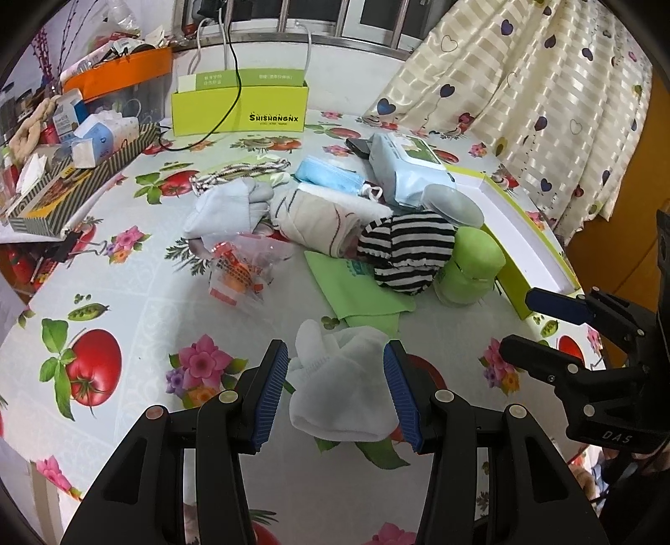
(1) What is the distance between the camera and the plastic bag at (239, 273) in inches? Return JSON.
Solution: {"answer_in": 6.9}
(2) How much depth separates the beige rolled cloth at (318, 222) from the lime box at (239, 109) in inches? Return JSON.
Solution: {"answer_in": 6.9}
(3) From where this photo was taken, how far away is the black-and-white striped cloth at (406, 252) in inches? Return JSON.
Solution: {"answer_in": 7.7}
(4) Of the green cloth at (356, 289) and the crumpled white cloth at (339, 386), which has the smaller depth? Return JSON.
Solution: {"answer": "crumpled white cloth"}
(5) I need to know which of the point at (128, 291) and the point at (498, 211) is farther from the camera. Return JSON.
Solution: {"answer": "point at (498, 211)"}
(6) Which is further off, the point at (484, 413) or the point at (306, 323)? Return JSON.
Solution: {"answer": "point at (306, 323)"}
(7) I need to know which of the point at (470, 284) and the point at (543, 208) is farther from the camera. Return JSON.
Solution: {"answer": "point at (543, 208)"}
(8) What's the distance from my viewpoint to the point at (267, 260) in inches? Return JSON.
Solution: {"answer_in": 8.1}
